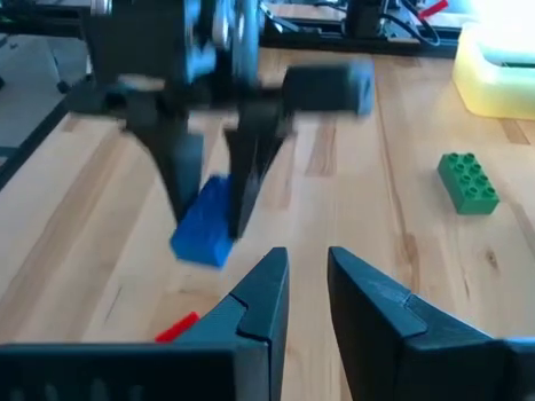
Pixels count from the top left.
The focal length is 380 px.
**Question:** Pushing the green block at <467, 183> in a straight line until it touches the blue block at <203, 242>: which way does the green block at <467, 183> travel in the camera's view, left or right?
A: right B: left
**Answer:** B

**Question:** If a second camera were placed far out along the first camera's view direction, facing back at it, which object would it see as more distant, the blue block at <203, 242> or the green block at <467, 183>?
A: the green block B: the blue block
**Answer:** B

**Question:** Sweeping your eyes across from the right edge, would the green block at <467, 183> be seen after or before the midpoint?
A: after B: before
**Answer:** B

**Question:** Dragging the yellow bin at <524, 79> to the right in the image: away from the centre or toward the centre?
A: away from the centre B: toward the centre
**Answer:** A

